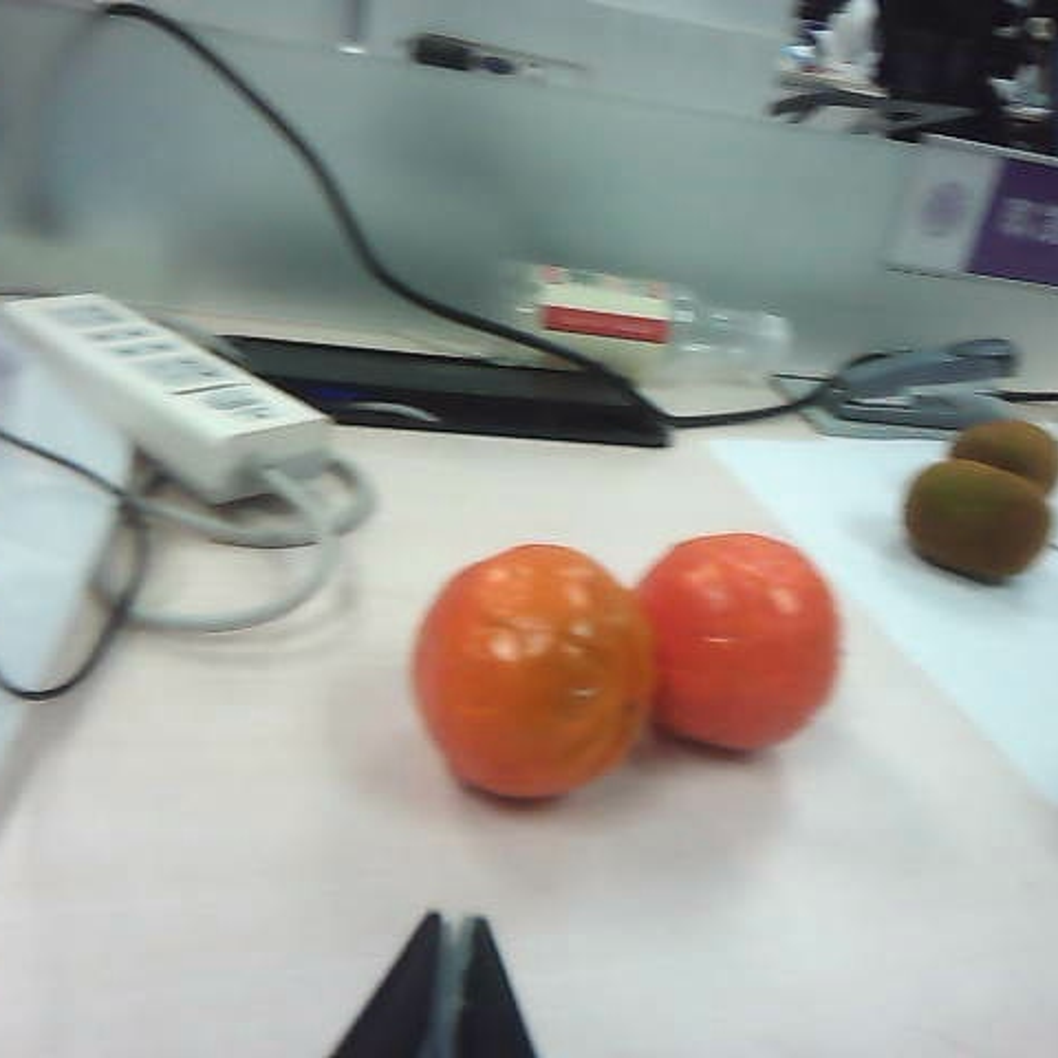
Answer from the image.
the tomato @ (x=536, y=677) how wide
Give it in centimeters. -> About 7.1 cm across.
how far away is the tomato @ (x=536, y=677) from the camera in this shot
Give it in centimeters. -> Maybe 28.2 cm.
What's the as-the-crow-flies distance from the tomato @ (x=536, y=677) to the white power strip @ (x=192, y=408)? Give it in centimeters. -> Estimated: 22.5 cm.
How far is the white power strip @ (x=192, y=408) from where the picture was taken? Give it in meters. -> Estimated at 0.424 m.
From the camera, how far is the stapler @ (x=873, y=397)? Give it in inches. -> 26.0 in, roughly.
